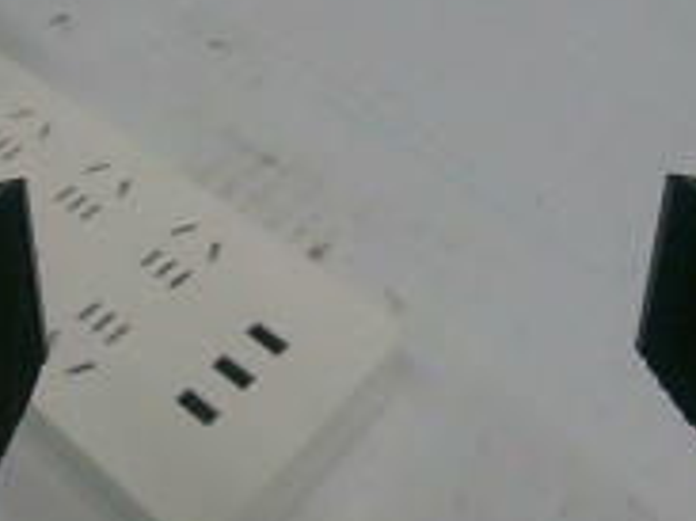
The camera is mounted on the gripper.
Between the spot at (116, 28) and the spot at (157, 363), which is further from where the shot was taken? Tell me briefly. Looks like the spot at (116, 28).
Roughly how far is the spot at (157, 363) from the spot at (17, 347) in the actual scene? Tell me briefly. approx 12.6 cm
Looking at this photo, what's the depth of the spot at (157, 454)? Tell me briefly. The spot at (157, 454) sits about 21.1 cm away.
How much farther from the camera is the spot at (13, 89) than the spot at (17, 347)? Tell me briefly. I'd say 19.3 cm.
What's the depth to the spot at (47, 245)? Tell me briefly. The spot at (47, 245) sits about 25.2 cm away.
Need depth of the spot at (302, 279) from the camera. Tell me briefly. Approximately 24.6 cm.
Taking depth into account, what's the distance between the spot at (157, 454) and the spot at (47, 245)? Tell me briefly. I get 8.2 cm.
